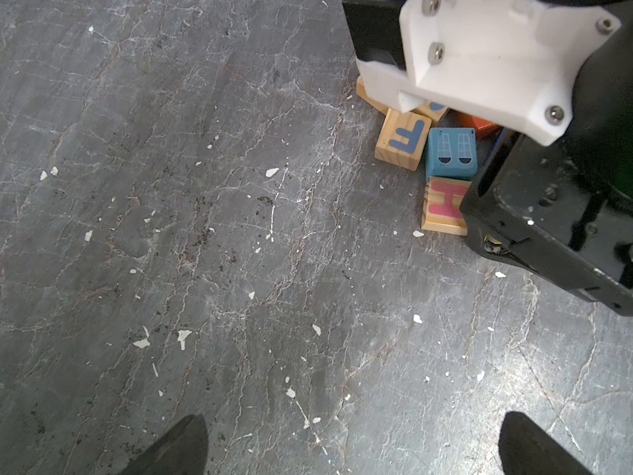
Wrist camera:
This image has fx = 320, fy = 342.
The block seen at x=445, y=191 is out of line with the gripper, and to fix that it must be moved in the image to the left.
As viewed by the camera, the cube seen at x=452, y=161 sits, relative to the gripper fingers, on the right.
